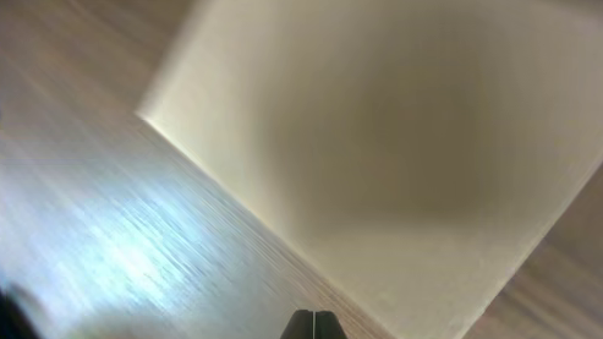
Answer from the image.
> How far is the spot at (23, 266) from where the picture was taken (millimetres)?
Approximately 437 millimetres
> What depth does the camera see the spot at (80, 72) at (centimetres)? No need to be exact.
Approximately 44 centimetres
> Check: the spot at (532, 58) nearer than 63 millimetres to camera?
Nope
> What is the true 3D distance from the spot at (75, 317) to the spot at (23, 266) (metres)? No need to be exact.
Approximately 0.10 metres
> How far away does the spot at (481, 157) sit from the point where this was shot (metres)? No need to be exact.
Approximately 0.14 metres
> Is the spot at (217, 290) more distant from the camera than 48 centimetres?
Nope
